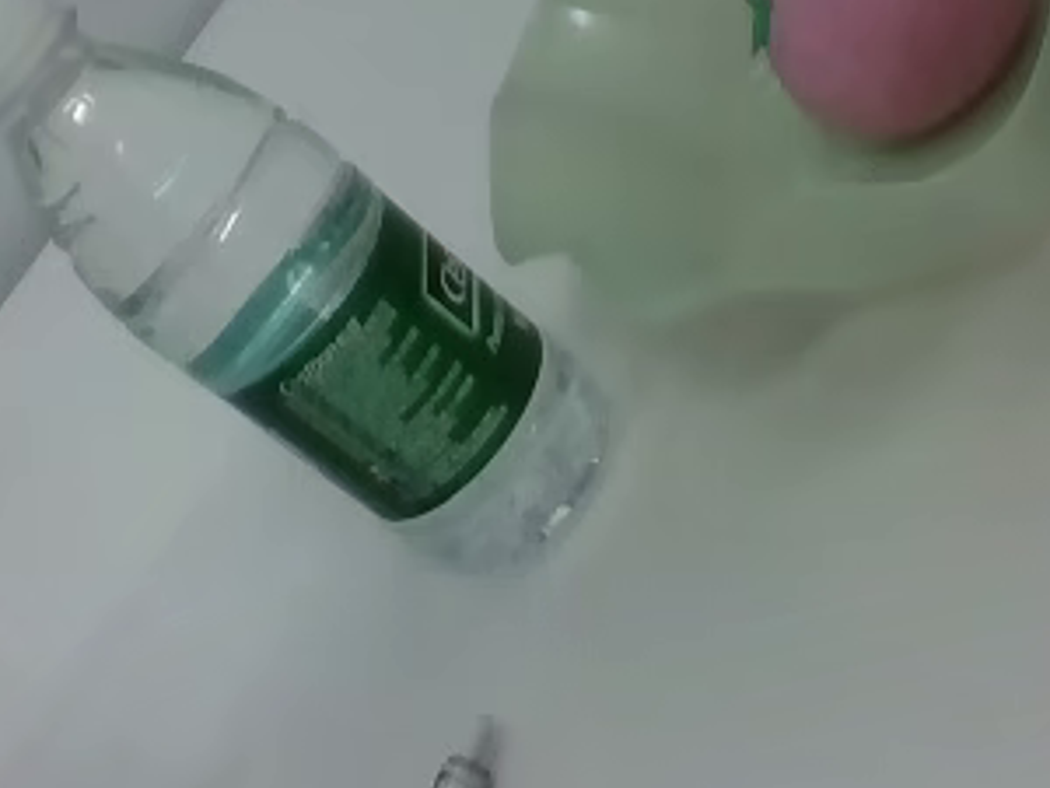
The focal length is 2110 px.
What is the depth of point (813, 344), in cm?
46.6
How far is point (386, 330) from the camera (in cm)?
45.8
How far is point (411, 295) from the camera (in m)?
0.46
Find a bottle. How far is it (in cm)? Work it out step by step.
Position in the image: (250, 257)
Edge pixels: (181, 365), (334, 156)
Size in the image = √((334 - 181)² + (365 - 156)²) = 259 px
Physical size ≈ 5.6 cm
Depth = focal length · physical size / size in the image = 2110 · 5.6 / 259 = 45.6 cm
